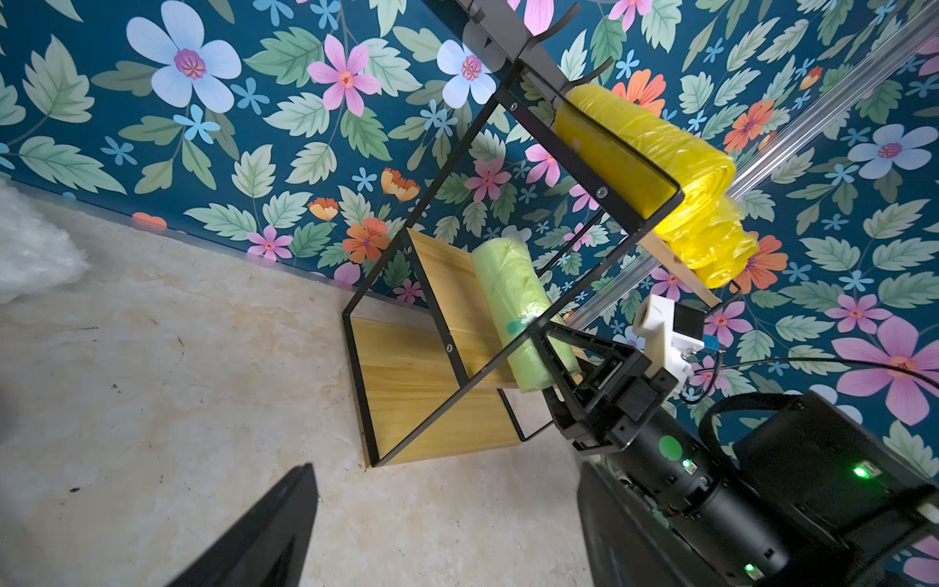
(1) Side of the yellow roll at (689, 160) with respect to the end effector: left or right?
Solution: right
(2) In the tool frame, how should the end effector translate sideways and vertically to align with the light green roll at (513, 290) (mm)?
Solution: 55 millimetres right / 44 millimetres down
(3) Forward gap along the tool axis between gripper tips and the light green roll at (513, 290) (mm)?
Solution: 210 millimetres
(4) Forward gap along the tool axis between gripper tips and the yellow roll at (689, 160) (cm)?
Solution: 16 centimetres
